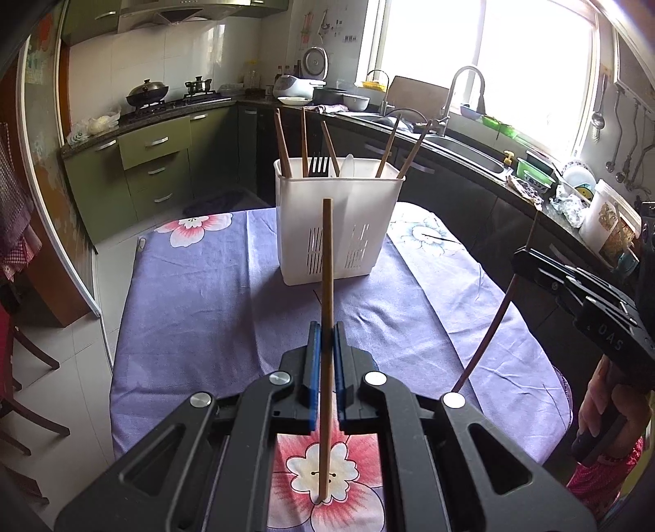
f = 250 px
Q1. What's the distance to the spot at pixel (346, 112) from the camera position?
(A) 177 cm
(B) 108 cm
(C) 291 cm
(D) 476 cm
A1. B

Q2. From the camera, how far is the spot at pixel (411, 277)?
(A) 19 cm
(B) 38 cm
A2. B

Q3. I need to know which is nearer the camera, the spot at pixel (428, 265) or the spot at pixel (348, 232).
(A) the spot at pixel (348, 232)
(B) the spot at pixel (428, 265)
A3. A

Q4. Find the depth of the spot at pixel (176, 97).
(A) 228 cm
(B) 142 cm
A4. B

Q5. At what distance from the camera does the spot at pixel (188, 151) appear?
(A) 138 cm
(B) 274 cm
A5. A

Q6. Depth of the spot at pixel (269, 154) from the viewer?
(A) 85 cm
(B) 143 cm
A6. B

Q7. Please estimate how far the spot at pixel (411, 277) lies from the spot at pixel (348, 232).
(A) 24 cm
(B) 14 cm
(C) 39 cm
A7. B

